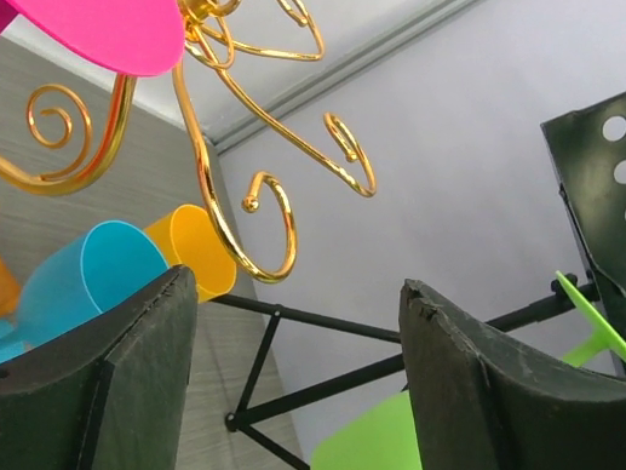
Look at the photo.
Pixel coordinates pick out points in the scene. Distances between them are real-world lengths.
As the crow flies, point (612, 73) to point (321, 391) is 23 inches.
The distance from point (424, 115) to point (87, 53) is 29 inches.
The camera sees point (321, 391) at a depth of 24 inches.
Of point (156, 248) and point (390, 5), the one nearer the lens is point (156, 248).
Comparing point (424, 115) with point (87, 53), the object at greater depth is point (424, 115).
The direct distance between point (264, 267) and point (156, 248) works out to 19 inches.
Point (264, 267) appears at a camera distance of 35 inches.
